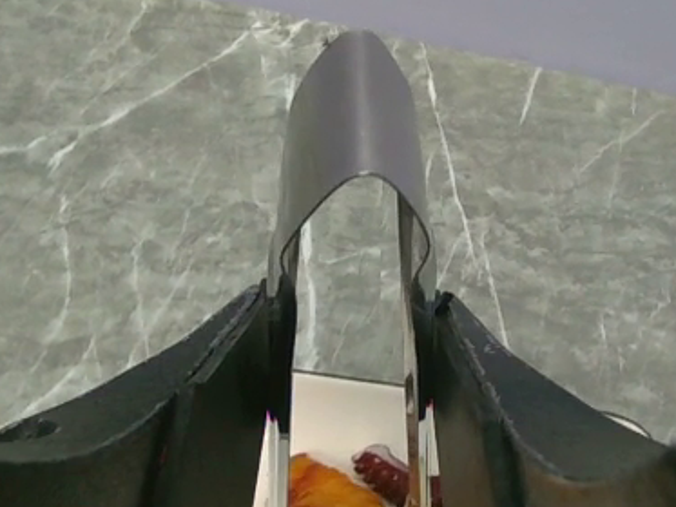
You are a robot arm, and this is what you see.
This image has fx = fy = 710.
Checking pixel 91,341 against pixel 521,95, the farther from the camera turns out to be pixel 521,95.
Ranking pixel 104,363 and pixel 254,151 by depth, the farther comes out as pixel 254,151.
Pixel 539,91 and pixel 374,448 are 0.30 meters apart.
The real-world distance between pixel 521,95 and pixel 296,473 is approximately 0.32 meters.
